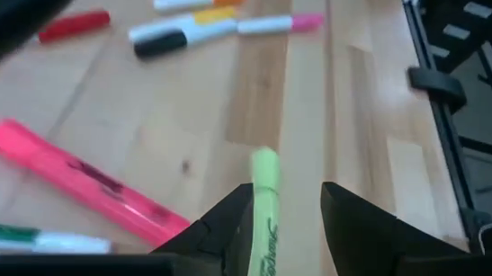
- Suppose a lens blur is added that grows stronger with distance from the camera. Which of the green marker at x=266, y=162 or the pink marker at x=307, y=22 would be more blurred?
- The pink marker
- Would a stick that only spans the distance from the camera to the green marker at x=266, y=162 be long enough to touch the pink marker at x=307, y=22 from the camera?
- No
